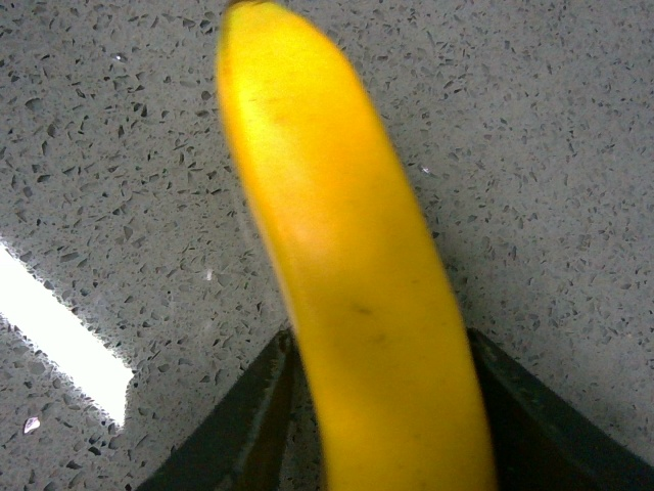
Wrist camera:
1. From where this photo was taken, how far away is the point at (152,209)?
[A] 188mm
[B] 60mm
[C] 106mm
C
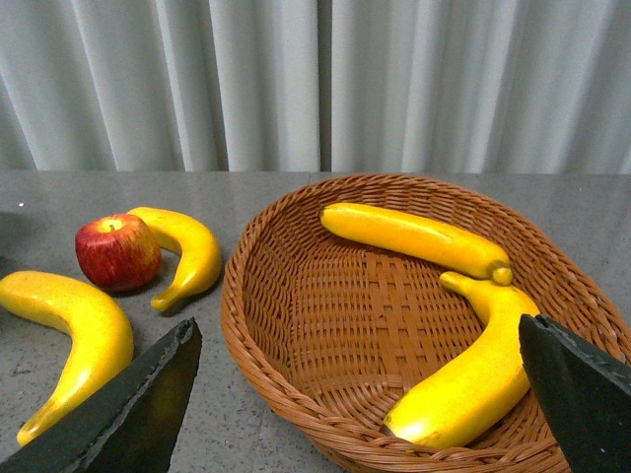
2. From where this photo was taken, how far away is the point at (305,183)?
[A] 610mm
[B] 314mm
A
